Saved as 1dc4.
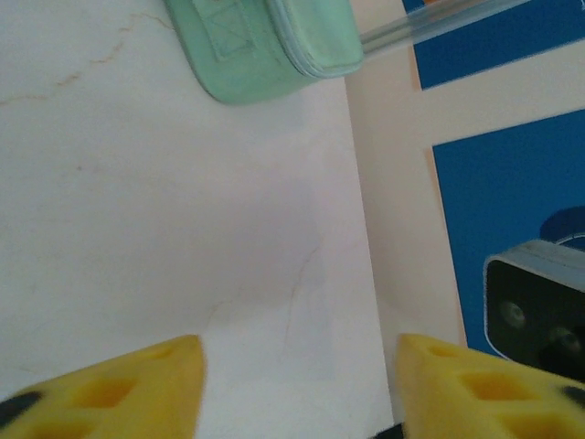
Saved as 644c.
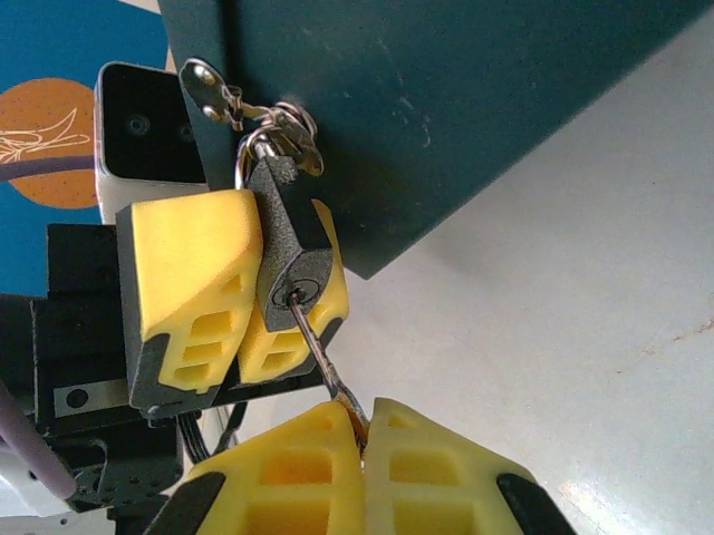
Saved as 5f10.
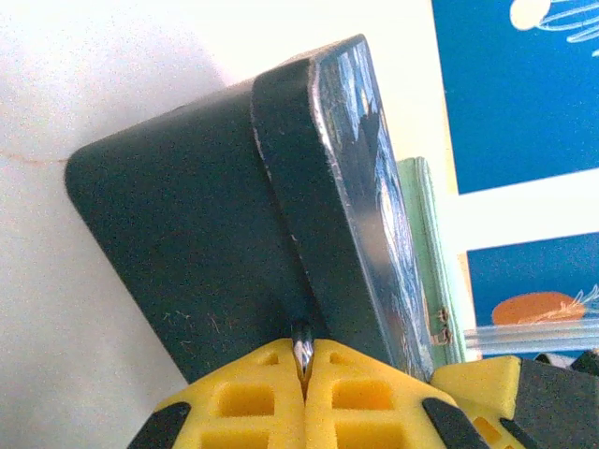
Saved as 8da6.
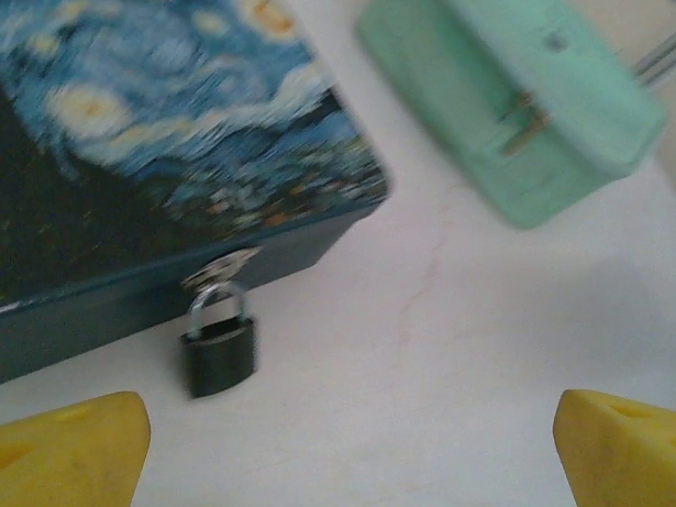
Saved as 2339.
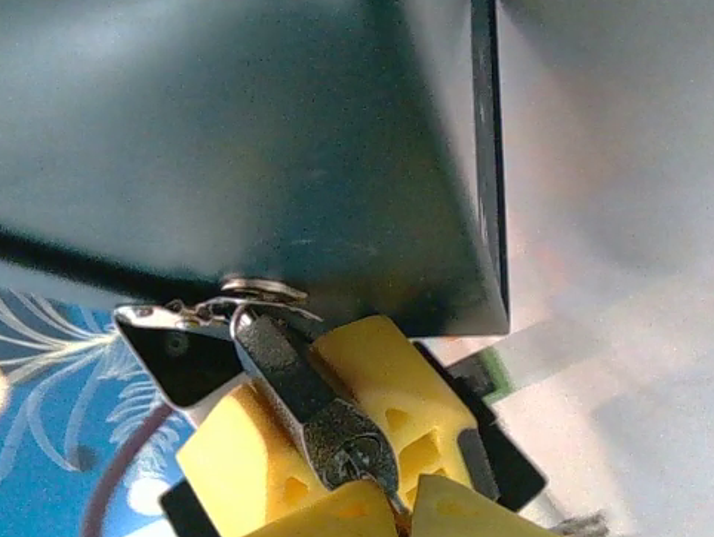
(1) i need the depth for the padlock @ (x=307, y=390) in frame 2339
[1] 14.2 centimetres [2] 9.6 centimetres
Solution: [2] 9.6 centimetres
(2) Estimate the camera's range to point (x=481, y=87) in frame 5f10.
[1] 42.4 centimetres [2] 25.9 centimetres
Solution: [1] 42.4 centimetres
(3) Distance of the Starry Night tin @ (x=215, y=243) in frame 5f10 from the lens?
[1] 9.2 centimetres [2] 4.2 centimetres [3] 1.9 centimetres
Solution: [1] 9.2 centimetres
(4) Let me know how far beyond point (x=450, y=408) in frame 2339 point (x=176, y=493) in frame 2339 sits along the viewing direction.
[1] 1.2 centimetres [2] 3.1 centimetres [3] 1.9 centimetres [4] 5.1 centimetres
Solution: [4] 5.1 centimetres
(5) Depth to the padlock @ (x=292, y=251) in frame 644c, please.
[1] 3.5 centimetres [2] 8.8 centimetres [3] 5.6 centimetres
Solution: [2] 8.8 centimetres
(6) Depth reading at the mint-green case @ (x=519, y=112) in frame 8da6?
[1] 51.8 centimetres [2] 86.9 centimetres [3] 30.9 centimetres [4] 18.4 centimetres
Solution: [3] 30.9 centimetres
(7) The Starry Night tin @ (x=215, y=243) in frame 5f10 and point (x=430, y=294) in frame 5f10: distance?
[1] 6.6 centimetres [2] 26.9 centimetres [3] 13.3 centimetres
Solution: [2] 26.9 centimetres
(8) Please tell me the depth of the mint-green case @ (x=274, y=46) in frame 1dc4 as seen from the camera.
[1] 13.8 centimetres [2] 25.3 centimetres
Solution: [2] 25.3 centimetres
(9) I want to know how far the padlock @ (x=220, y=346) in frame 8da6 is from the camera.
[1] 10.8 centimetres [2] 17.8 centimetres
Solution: [2] 17.8 centimetres
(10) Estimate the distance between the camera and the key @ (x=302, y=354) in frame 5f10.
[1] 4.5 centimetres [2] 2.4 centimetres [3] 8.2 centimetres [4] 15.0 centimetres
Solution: [3] 8.2 centimetres
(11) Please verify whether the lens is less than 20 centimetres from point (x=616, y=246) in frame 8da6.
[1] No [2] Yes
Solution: [1] No
